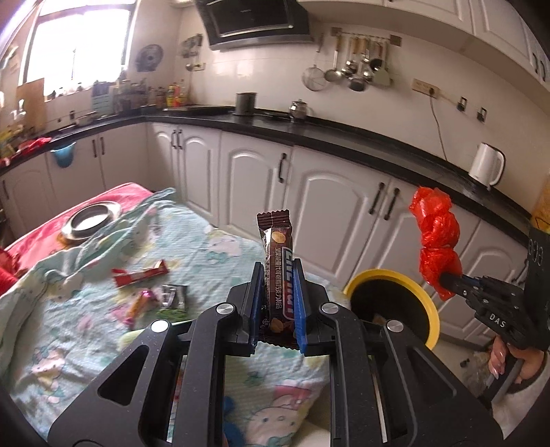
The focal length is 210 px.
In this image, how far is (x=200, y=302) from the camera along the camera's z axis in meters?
0.318

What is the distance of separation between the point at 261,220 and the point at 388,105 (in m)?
1.238

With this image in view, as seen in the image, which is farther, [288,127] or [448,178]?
[288,127]

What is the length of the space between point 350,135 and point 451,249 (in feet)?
3.147

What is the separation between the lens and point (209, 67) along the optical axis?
1450 mm

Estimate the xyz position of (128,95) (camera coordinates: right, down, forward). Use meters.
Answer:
(-1.331, -1.128, 1.331)

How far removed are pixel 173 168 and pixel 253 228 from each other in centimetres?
72.1

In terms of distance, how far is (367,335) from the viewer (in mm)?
64

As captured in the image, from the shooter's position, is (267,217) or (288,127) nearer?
(267,217)

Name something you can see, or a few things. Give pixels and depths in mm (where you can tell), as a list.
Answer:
- yellow-rimmed black trash bin [426, 303]: 416 mm
- Hello Kitty cloth [69, 327]
- brown chocolate bar wrapper [277, 254]: 114 mm
- red wrapper [139, 273]: 317 mm
- metal dish [91, 220]
- silver wrapper [174, 296]: 296 mm

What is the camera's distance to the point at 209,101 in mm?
1606

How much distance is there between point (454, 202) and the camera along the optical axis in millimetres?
527

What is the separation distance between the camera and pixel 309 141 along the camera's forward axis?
0.739 metres

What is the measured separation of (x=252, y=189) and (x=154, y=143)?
954mm

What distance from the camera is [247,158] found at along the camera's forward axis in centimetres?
94.4

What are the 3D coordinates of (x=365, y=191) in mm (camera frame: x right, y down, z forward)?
(331, -101, 717)

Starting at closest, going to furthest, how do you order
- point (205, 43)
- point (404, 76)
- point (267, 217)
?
point (267, 217)
point (404, 76)
point (205, 43)

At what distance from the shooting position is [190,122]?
1018 millimetres
